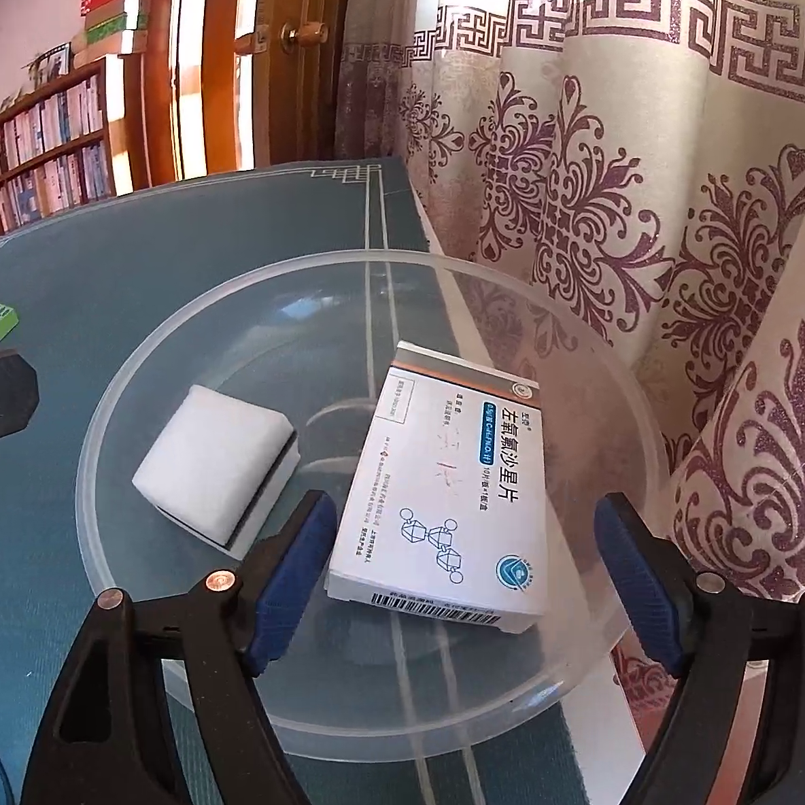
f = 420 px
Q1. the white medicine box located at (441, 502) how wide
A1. 6.2 cm

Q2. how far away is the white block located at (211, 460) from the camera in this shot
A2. 12.1 cm

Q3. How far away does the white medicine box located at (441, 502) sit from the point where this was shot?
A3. 12.2 cm

